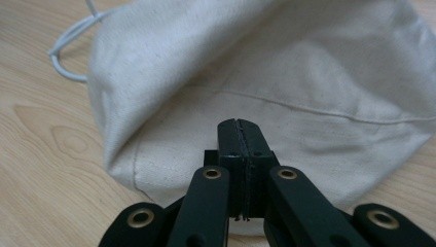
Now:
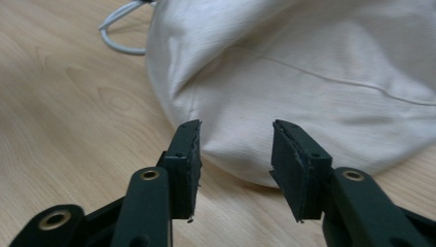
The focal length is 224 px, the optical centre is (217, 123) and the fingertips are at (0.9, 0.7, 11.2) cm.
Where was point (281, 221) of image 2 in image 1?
out of view
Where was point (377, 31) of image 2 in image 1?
[339, 52]
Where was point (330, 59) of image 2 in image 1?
[293, 85]
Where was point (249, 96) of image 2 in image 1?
[212, 136]
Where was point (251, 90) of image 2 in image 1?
[213, 129]
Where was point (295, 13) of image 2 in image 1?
[249, 42]
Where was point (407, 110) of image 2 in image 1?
[375, 133]
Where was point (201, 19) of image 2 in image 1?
[128, 73]
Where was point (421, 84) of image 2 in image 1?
[388, 103]
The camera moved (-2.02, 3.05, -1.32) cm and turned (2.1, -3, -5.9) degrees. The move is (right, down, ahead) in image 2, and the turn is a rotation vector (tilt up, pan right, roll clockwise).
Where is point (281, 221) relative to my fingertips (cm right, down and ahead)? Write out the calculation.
Match in image 1: out of view, so can't triangulate
Depth ≈ 13.5 cm
Right of the camera = (x - centre x) · depth / focal length = (281 - 217) · 13.5 / 224 = 3.9 cm
Down from the camera = (y - centre y) · depth / focal length = (221 - 123) · 13.5 / 224 = 5.9 cm
Offset = (right, down, depth) - fingertips = (3.9, 5.9, 13.5) - (0.9, 0.7, 11.2) = (3.0, 5.2, 2.3) cm
Between the fingers? no
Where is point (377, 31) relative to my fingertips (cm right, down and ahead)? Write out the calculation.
Match in image 1: (339, 52)
Lens distortion: small
Corrected for the turn = (339, 52) rotated by (-2.1, 3, 5.9) degrees = (360, 73)
Disparity in y = 73 - 31 = 42 px
Pixels from centre = 73 - 123 = -50 px
Depth = (focal length · move down - pixels from centre · move ahead) / disparity = (224 · 3.05 - (-50) · (-1.32)) / 42 = (683.2 - 66) / 42 = 617.2 / 42 = 14.7 cm
Right of the camera = (x - centre x) · depth / focal length = (377 - 217) · 14.7 / 224 = 10.5 cm
Down from the camera = (y - centre y) · depth / focal length = (31 - 123) · 14.7 / 224 = -6.0 cm
Offset = (right, down, depth) - fingertips = (10.5, -6.0, 14.7) - (0.9, 0.7, 11.2) = (9.6, -6.7, 3.5) cm
Between the fingers? no
